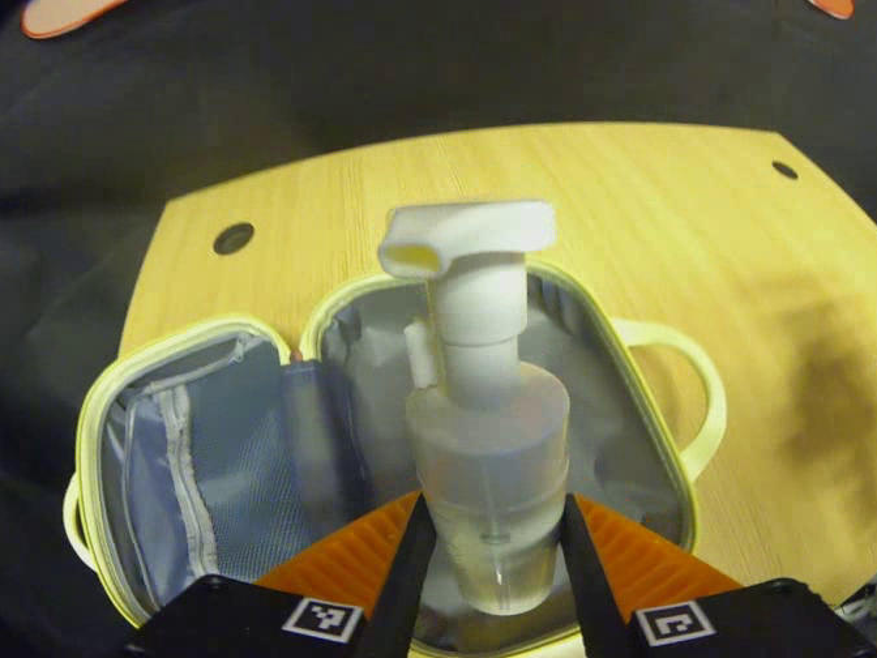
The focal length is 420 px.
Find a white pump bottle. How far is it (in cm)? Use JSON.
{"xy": [484, 400], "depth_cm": 10.1}
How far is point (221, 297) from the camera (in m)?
0.38
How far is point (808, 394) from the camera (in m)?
0.36
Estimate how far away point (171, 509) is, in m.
0.23
